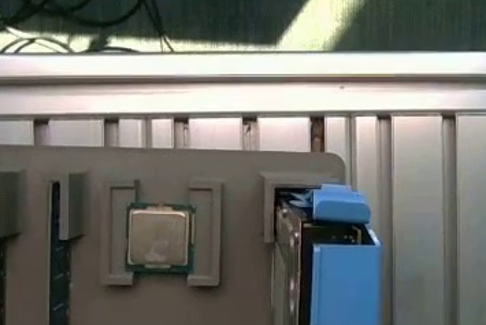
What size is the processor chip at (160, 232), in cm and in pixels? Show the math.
Actual size ~ 3.7 cm
Opposite edges: (159, 272), (161, 205)
Size in pixels = sqrt((161 - 159)**2 + (272 - 205)**2) = 67 px
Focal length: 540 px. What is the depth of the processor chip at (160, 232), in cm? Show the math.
Depth = focal length * actual size / size in pixels = 540 * 3.7 / 67 = 29.8 cm
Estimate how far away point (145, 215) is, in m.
0.295
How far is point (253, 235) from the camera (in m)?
0.310
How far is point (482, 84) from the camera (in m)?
0.331
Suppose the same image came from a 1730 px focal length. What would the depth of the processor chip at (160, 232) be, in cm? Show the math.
Depth = focal length * actual size / size in pixels = 1730 * 3.7 / 67 = 95.5 cm
